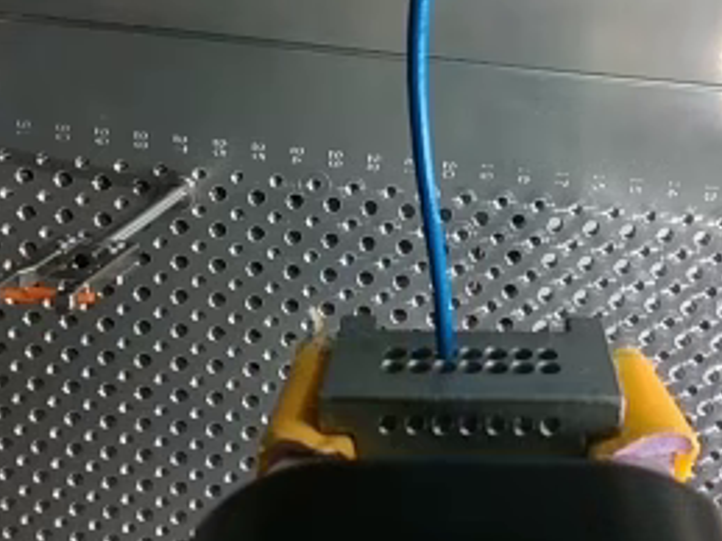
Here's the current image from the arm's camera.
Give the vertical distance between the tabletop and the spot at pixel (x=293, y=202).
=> Relative to the tabletop, the height of the spot at pixel (x=293, y=202) is 0.000 m.
